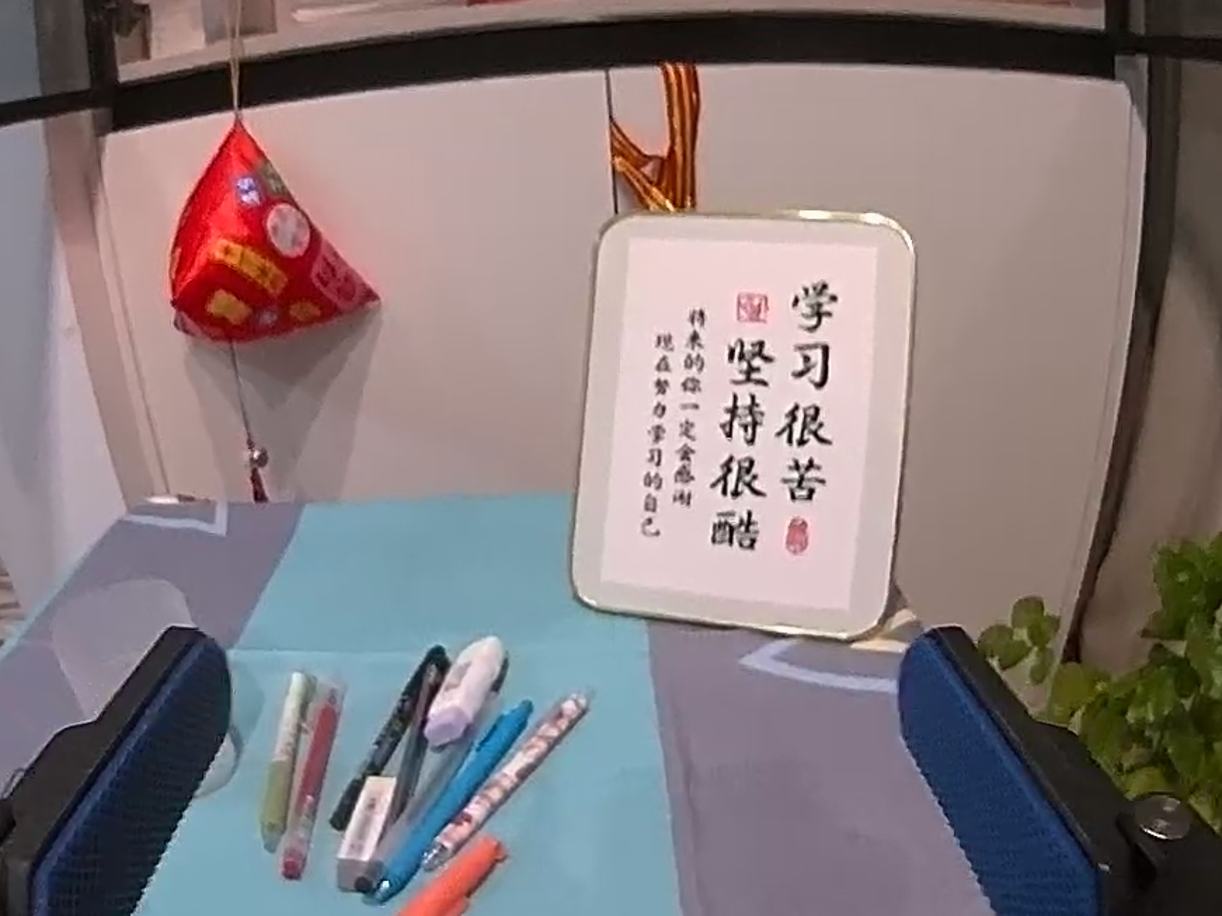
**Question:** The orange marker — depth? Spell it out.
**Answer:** thirty-one centimetres

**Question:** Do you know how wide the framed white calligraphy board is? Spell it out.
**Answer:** nineteen centimetres

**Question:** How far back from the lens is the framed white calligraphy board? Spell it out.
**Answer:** forty-nine centimetres

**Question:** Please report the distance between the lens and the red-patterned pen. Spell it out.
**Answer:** forty-four centimetres

